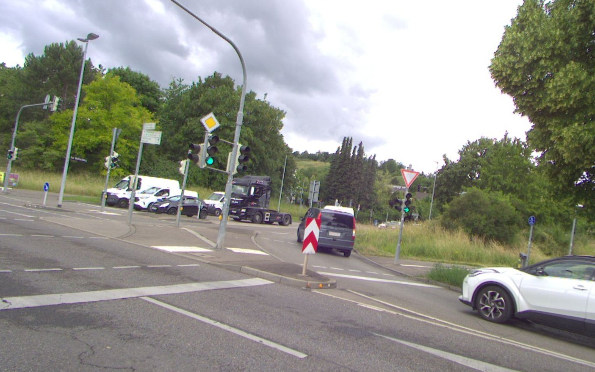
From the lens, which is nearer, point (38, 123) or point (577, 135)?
point (577, 135)

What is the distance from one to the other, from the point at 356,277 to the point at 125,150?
1693 inches

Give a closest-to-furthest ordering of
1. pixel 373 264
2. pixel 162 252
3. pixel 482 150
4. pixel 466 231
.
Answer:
pixel 162 252 < pixel 373 264 < pixel 466 231 < pixel 482 150

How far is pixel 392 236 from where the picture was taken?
81.7 feet

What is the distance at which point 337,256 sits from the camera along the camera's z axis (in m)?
17.6

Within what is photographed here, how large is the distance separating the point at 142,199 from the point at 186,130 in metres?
27.9

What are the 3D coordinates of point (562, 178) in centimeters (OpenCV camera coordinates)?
(744, -22, 1112)

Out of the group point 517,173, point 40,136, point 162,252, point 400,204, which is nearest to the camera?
point 162,252

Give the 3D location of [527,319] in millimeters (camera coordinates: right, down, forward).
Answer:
(4124, 2298, 7025)

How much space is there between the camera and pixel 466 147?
4514 cm

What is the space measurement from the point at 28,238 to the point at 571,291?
11.6 meters

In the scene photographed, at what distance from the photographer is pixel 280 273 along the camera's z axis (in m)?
8.94

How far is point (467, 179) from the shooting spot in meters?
44.1

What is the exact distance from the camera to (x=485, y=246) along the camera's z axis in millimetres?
25107

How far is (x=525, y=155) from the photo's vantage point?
33.2 m

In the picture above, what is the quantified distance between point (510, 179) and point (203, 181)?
125 ft

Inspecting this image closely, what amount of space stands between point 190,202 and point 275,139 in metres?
34.5

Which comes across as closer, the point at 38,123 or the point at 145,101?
the point at 38,123

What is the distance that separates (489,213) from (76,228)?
877 inches

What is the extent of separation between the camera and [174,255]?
1058cm

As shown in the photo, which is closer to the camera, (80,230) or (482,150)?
(80,230)

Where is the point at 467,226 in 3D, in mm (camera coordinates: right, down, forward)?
(10672, 2437, 25224)

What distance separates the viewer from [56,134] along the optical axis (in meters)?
48.8
